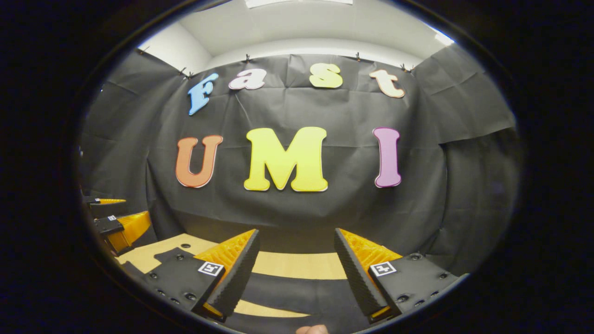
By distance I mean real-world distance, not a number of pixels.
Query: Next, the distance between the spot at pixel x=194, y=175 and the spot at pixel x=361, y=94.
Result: 937 millimetres
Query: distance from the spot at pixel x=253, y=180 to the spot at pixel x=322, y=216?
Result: 319 millimetres
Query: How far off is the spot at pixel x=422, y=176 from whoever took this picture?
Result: 546 millimetres
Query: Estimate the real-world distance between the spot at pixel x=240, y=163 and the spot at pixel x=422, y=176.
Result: 862 millimetres
